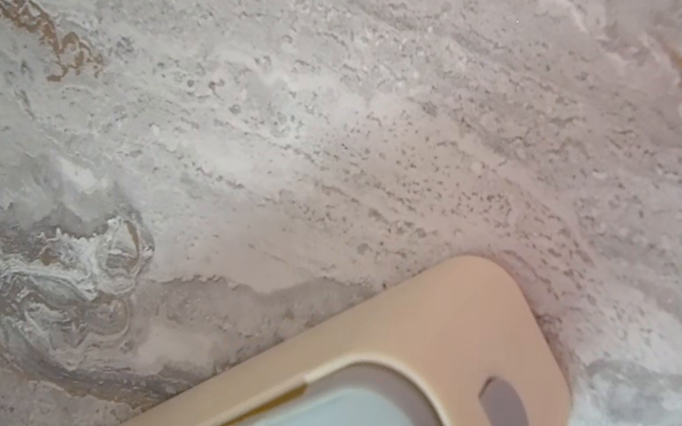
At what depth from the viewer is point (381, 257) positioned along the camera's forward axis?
0.169 meters

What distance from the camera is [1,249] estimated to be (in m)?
0.256

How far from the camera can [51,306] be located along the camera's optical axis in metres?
0.248

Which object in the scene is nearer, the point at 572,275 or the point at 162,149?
the point at 572,275

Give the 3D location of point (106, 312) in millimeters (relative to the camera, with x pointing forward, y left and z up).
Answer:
(233, 80, -31)

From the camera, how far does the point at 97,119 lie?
21.4 centimetres

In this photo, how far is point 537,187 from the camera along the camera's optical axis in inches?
5.56

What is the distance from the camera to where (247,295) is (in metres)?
0.198

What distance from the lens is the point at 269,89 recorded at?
176 mm

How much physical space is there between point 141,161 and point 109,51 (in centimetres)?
3.5

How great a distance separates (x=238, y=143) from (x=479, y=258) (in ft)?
0.266

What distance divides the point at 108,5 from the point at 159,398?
0.125 metres

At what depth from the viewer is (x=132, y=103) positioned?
20.5 centimetres

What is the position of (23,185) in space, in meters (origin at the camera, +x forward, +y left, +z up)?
(0.241, 0.112, 0.011)

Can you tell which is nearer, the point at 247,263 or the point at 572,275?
the point at 572,275

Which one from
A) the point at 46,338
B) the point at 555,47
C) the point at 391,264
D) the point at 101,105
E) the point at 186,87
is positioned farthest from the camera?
the point at 46,338

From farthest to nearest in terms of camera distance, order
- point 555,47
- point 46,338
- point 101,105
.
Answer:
point 46,338 → point 101,105 → point 555,47

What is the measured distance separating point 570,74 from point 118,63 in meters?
0.145

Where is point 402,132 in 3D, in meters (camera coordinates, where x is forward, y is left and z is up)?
(0.157, -0.017, 0.021)

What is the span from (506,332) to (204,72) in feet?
0.383

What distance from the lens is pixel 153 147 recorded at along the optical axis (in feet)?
0.671

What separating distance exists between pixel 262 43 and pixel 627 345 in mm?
125

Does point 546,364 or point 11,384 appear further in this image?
point 11,384
